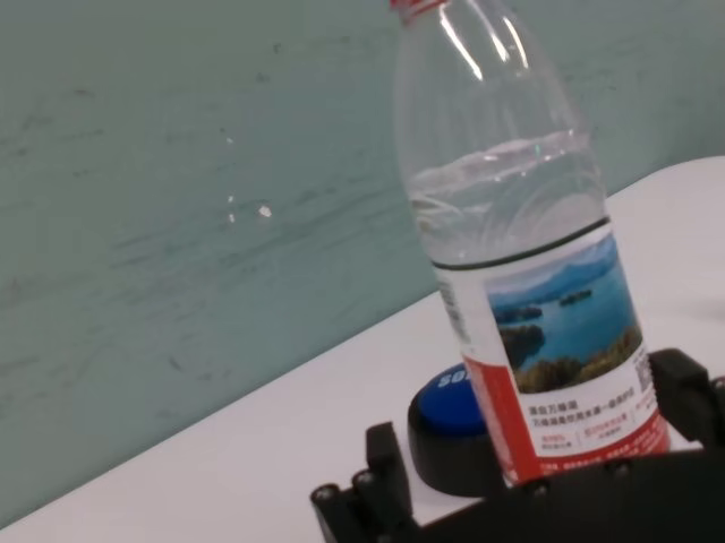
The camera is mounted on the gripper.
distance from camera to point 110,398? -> about 469 mm
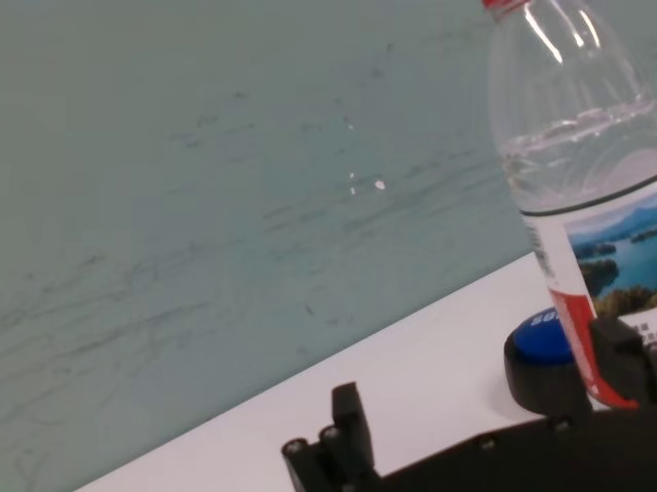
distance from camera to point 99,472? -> about 503 mm
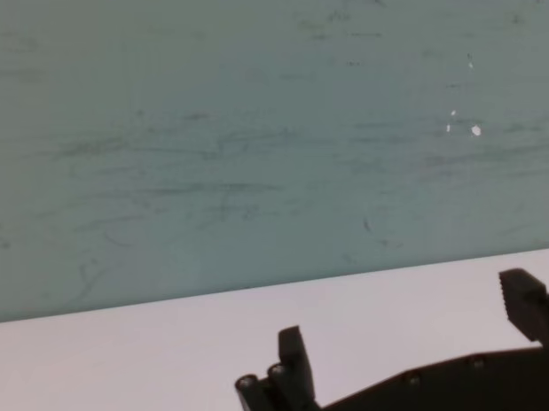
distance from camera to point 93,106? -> about 442 mm
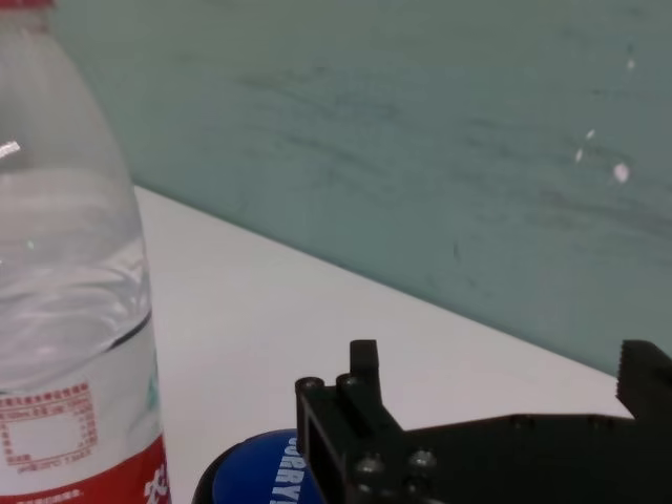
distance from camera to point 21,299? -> about 151 mm
